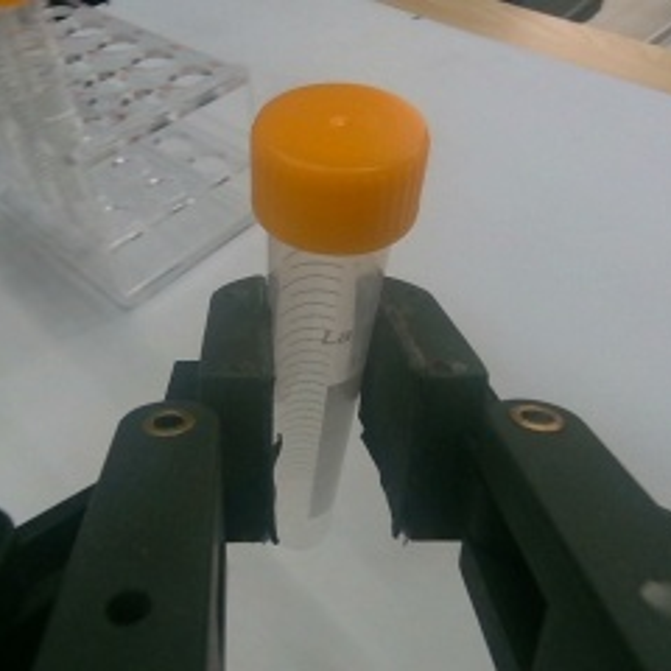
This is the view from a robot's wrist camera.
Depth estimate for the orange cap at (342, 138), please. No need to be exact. 0.06 metres
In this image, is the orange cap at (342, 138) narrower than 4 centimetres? yes
